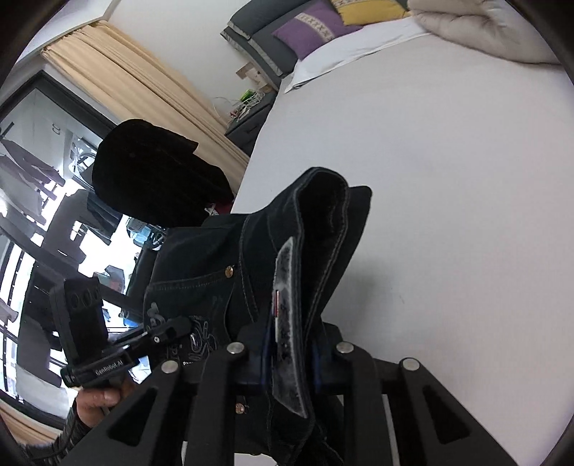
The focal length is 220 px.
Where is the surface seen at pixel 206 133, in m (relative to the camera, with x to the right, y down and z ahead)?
(-0.658, -0.904, 1.558)

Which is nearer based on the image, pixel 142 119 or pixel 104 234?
pixel 142 119

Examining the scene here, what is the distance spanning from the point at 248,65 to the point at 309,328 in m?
2.03

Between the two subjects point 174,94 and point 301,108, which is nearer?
point 301,108

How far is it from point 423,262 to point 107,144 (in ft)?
4.73

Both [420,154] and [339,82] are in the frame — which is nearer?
[420,154]

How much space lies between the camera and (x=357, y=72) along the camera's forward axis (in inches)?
22.70

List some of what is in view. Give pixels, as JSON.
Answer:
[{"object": "label", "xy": [283, 286]}, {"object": "pants", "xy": [222, 265]}]

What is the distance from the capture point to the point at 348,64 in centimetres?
67.5

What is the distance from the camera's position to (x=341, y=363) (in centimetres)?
7.2

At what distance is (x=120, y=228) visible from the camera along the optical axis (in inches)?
74.99

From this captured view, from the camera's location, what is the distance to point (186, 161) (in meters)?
1.18

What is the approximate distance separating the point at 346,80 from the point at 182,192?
1042 millimetres

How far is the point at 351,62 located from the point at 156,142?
1.10m

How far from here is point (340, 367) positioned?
7.1 cm

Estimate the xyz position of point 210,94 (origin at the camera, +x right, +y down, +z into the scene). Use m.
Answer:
(-0.712, -1.401, 1.637)

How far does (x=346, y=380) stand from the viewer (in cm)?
6.5

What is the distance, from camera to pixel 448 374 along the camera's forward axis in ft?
0.47
